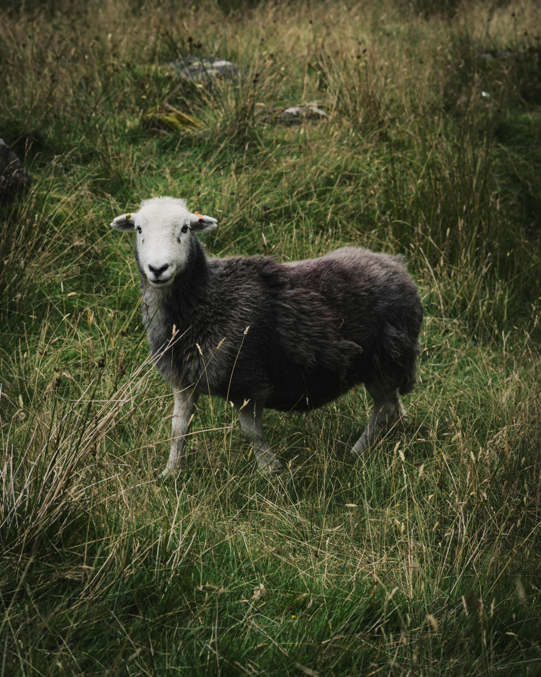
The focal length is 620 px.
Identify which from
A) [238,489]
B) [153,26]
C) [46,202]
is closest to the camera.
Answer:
[238,489]

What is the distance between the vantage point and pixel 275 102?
7172 millimetres

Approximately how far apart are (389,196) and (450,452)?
295cm

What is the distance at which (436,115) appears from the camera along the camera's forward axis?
21.3 ft

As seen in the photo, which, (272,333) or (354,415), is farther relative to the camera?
(354,415)

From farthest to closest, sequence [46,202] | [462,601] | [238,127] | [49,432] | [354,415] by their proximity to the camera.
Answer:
1. [238,127]
2. [46,202]
3. [354,415]
4. [49,432]
5. [462,601]

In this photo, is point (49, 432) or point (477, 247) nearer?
point (49, 432)

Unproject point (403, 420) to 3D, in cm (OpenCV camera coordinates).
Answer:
(89, 55, 414)

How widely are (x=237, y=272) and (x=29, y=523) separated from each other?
195cm

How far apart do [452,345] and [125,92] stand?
4412 mm

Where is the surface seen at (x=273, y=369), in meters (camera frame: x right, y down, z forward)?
(0.02, 0.18, 3.59)

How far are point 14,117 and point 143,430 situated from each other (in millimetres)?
4154

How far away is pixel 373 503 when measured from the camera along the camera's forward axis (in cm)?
324

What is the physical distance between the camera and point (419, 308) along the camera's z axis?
13.0 feet

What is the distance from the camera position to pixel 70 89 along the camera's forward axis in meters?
6.43

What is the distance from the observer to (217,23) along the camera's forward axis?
27.7 feet

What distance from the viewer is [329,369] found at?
3686mm

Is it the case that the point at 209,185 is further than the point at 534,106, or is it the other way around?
the point at 534,106

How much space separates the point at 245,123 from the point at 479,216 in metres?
2.49

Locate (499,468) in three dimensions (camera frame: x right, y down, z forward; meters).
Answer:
(1.18, 0.67, 3.21)

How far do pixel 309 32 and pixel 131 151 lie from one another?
4.14 m

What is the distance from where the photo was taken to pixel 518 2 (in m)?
12.1

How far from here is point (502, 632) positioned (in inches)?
91.8
